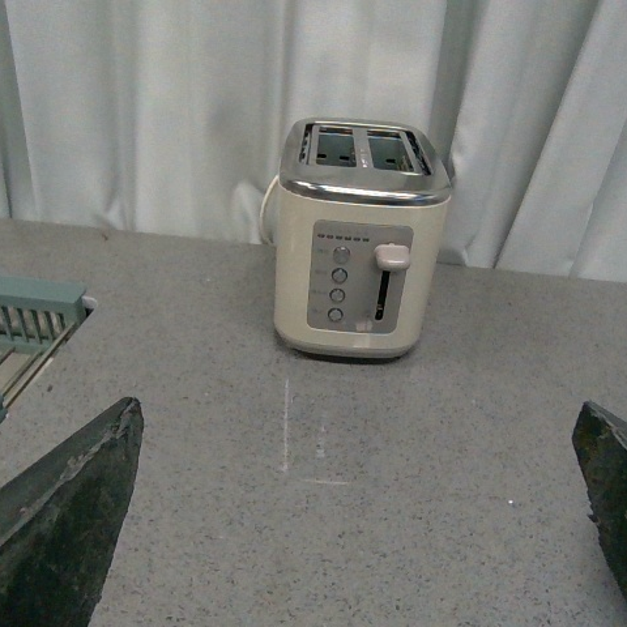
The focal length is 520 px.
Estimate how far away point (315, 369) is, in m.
0.514
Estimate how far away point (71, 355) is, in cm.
51.3
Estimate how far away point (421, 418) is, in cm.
46.3
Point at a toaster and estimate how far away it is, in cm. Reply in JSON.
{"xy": [365, 186], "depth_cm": 42.5}
